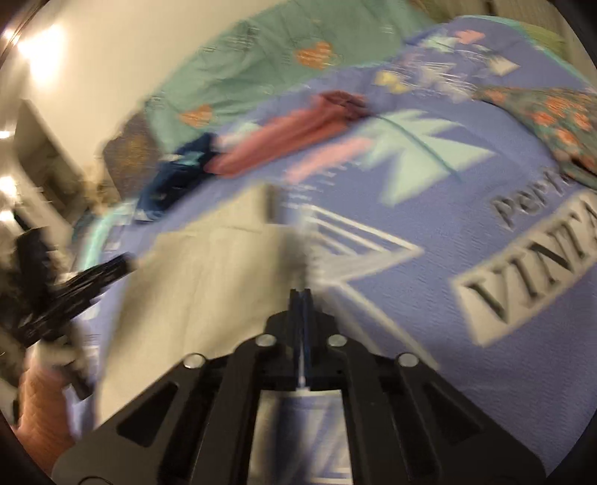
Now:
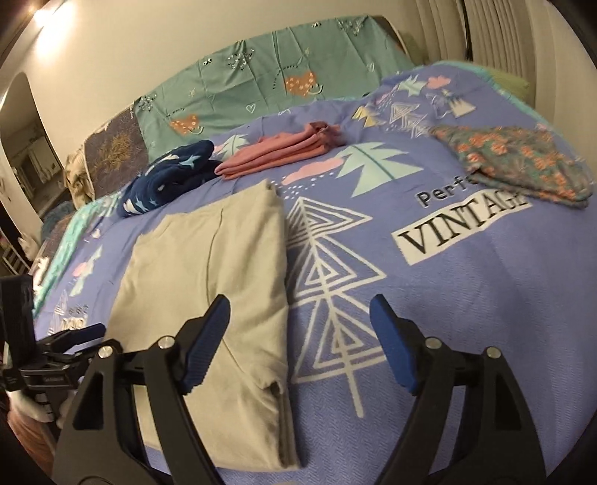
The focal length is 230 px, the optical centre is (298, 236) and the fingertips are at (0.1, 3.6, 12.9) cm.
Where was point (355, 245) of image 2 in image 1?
[396, 305]
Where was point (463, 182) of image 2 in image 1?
[557, 179]
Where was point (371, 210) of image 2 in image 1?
[420, 234]
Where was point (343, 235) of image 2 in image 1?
[375, 284]
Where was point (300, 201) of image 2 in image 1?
[312, 214]
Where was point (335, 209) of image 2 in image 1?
[363, 230]
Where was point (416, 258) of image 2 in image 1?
[493, 333]
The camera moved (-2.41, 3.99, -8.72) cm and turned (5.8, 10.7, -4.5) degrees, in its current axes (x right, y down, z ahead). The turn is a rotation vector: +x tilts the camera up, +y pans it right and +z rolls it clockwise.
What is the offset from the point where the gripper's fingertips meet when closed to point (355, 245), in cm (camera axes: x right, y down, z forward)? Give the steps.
Match in image 1: (396, 305)
Lens distortion: noticeable, but triangulation still works here
Without the rotation = (396, 305) rotated by (-5.8, -10.7, 4.5) degrees = (345, 332)
Shift in y = 332 - 245 = 87 px
Pixels from centre = 332 - 236 = 96 px
Depth = (focal length × move down - pixels from centre × move ahead) / shift = (230 × 3.99 - 96 × (-8.72)) / 87 = (917.7 - (-837.12)) / 87 = 1754.82 / 87 = 20.2 cm
Right of the camera = (x - centre x) × depth / focal length = (355 - 298) × 20.2 / 230 = 5.0 cm
Down from the camera = (y - centre y) × depth / focal length = (245 - 236) × 20.2 / 230 = 0.8 cm
From the fingertips = (right, down, depth) - fingertips = (5.0, 0.8, 20.2) - (0.1, 3.6, 12.9) = (4.9, -2.8, 7.3) cm
Would the fingertips close on that exact spot? no
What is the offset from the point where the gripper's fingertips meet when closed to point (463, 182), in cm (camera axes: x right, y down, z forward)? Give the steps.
Match in image 1: (557, 179)
Lens distortion: noticeable, but triangulation still works here
Without the rotation = (557, 179) rotated by (-5.8, -10.7, 4.5) degrees = (475, 226)
Shift in y = 226 - 182 = 44 px
Pixels from centre = 226 - 236 = -10 px
Depth = (focal length × move down - pixels from centre × move ahead) / shift = (230 × 3.99 - (-10) × (-8.72)) / 44 = (917.7 - 87.2) / 44 = 830.5 / 44 = 18.9 cm
Right of the camera ≈ 17.2 cm
Down from the camera ≈ -5.6 cm
From the fingertips = (right, down, depth) - fingertips = (17.2, -5.6, 18.9) - (0.1, 3.6, 12.9) = (17.1, -9.2, 6.0) cm
Would the fingertips close on that exact spot? no
